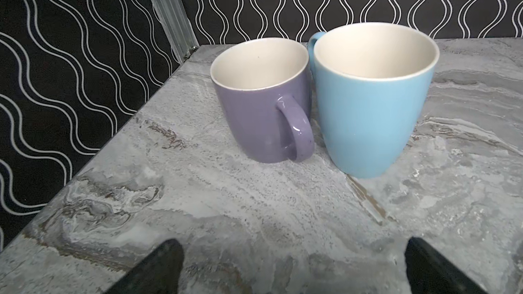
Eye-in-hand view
Drag the light-blue mug @ 373,62 horizontally toward the nearest side edge of the frame. Which of its sides is at the front, right or left?
right

Would a leftward sideways sweep of the gripper, in the camera's view, be the direction that could clip the light-blue mug @ 373,62?
no

